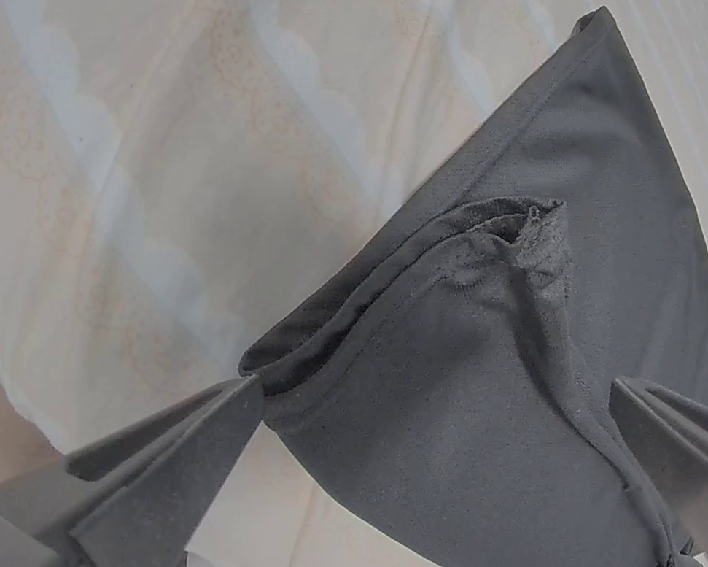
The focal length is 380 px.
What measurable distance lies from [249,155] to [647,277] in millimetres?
250

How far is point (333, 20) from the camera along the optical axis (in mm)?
122

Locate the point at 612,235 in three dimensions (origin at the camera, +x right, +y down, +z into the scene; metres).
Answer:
(0.151, -0.023, 0.189)

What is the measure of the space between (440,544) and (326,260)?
14.2 centimetres

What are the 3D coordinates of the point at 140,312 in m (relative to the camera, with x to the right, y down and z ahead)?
(-0.064, 0.010, 0.110)

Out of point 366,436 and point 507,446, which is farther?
point 507,446

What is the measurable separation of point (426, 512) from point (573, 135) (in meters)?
0.20

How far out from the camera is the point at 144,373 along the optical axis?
11.3cm

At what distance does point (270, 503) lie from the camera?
0.13 meters

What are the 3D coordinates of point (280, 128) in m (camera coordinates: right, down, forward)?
(-0.026, -0.051, 0.121)

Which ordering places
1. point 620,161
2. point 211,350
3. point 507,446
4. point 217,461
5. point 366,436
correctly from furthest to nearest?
1. point 620,161
2. point 507,446
3. point 366,436
4. point 211,350
5. point 217,461

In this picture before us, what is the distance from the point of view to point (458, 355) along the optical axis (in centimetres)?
15.1

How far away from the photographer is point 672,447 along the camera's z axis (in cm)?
6.0

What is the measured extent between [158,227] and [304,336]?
5.7 centimetres

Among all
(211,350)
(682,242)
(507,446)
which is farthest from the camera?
(682,242)

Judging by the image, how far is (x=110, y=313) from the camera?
0.11m

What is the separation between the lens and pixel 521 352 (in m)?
0.16

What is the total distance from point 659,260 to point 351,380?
23.3 cm

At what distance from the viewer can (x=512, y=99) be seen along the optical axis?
0.16m

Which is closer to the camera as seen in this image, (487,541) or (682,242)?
(487,541)

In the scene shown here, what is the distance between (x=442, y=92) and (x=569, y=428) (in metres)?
0.18

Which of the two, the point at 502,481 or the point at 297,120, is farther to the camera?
the point at 502,481

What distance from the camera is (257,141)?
0.12 meters
